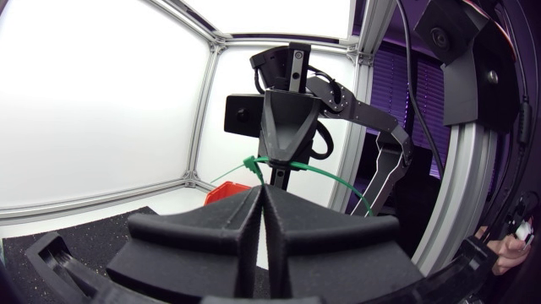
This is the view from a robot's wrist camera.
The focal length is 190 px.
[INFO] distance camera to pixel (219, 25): 0.75 m
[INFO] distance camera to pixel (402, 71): 2.03 m
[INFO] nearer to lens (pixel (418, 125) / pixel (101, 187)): Pixel (101, 187)
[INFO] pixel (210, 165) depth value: 0.95 m
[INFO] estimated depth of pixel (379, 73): 2.15 m
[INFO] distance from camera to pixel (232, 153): 0.90 m
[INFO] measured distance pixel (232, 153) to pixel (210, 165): 0.14 m
